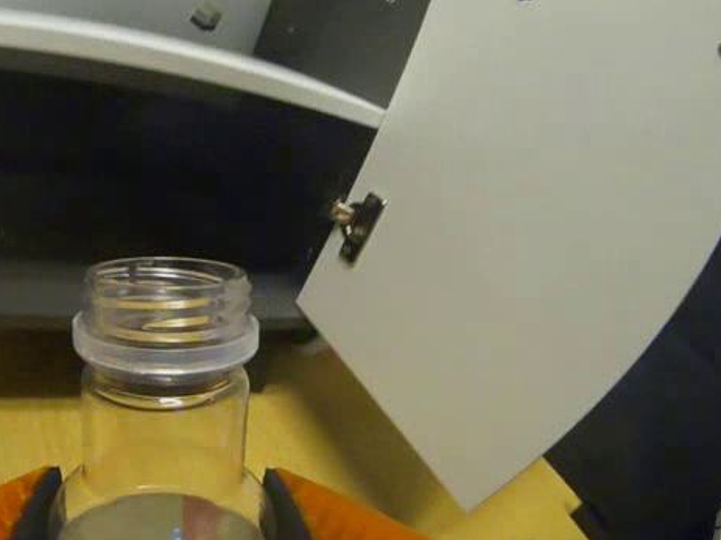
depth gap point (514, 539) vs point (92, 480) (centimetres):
32
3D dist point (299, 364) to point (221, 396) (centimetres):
41
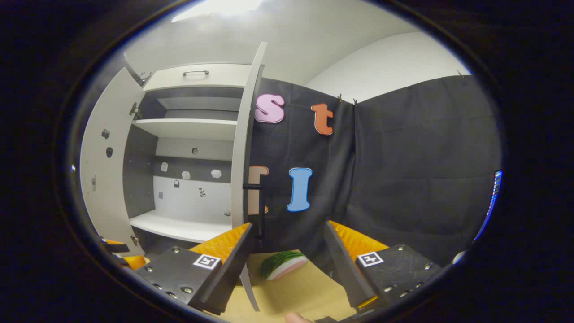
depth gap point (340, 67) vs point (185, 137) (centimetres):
71
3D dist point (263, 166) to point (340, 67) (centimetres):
165
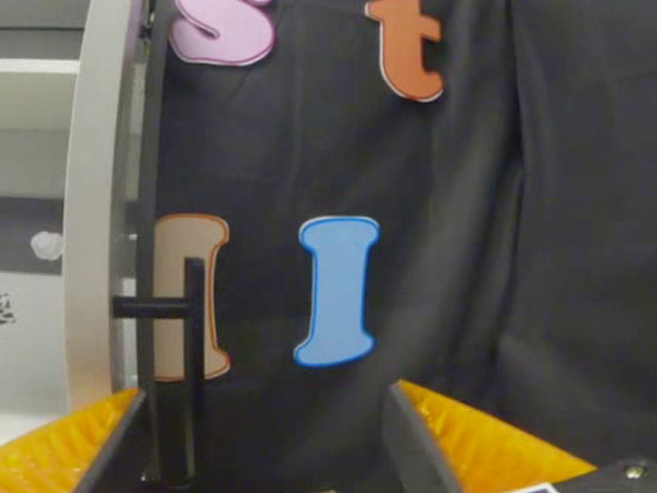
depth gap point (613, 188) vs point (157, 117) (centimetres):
37
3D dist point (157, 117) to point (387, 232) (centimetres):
58
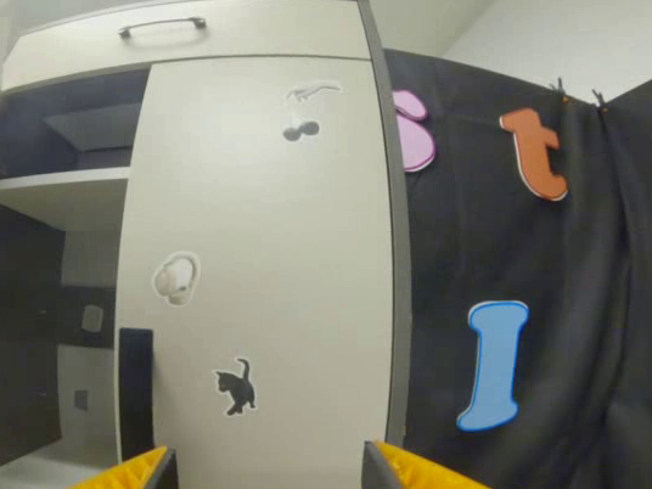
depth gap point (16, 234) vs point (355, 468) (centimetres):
12
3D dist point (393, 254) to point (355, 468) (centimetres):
24
